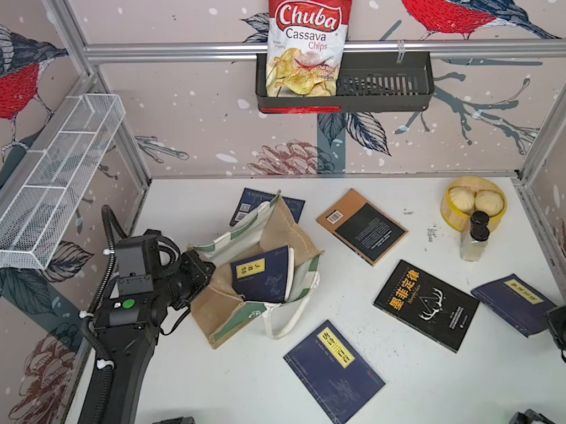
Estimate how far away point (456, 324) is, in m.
0.91
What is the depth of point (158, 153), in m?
1.21
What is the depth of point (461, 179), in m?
1.15
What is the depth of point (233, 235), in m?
0.81
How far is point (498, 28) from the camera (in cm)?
94.0
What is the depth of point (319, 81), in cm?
87.6
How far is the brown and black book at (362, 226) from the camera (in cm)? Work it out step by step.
True size ≈ 22.0 cm
Endpoints: (332, 202), (393, 250)
Size in pixels = √((393 − 332)² + (250 − 202)²) = 78 px
Focal length ≈ 400 px
Depth = focal length × true size / size in pixels = 400 × 22.0 / 78 = 112.8 cm
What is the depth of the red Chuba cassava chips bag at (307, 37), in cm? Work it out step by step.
True size ≈ 16.9 cm
Endpoints: (268, 36), (346, 38)
Size in pixels = √((346 − 268)² + (38 − 36)²) = 78 px
Depth = focal length × true size / size in pixels = 400 × 16.9 / 78 = 86.7 cm
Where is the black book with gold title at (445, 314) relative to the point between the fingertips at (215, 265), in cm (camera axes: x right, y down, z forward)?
50.0, 13.0, 11.9
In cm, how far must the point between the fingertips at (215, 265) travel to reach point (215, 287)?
6.0
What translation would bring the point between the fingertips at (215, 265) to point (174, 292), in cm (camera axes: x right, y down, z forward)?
-3.2, 2.5, -14.5
